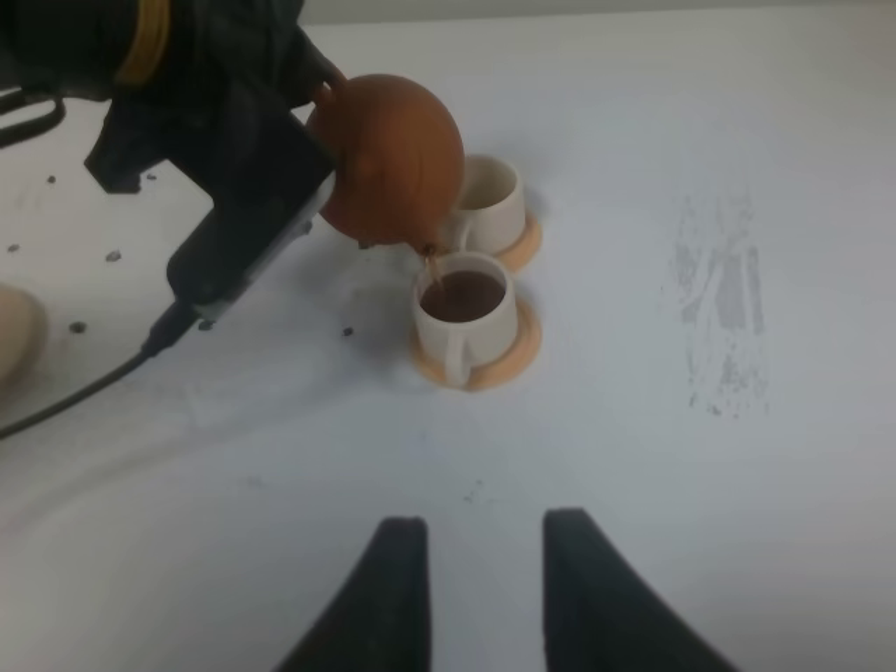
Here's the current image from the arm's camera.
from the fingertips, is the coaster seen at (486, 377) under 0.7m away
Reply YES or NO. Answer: YES
